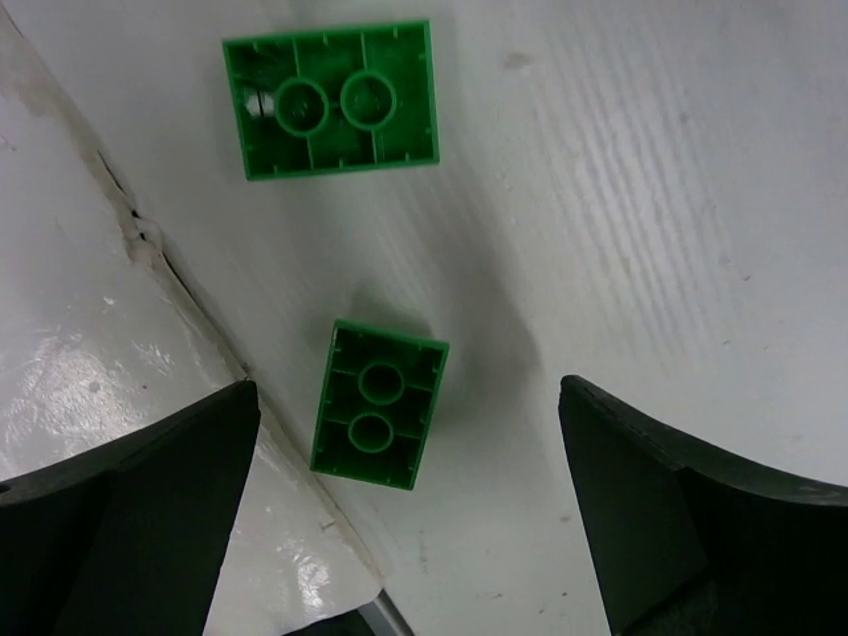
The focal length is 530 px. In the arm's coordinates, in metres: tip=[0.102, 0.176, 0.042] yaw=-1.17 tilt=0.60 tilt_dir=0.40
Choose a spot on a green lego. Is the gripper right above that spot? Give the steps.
Green lego: pixel (339, 100)
Spot straight below the gripper: (408, 389)
Gap right in the picture ~ -0.014 m
Gap up in the picture ~ 0.077 m
Picture right, in the arm's axes = (cos(yaw), sin(yaw)) = (cos(-1.17), sin(-1.17)) = (0.390, -0.921)
Picture up, in the arm's axes = (-sin(yaw), cos(yaw)) = (0.921, 0.390)
Move = gap right * picture right + gap up * picture up = -0.014 * (0.390, -0.921) + 0.077 * (0.921, 0.390) = (0.065, 0.043) m
New position = tip + move = (0.102, 0.176) + (0.065, 0.043) = (0.167, 0.219) m
Length of the move = sqrt(0.065**2 + 0.043**2) = 0.078 m
Lined up (within 0.02 m)? 0.078 >= 0.02, so no
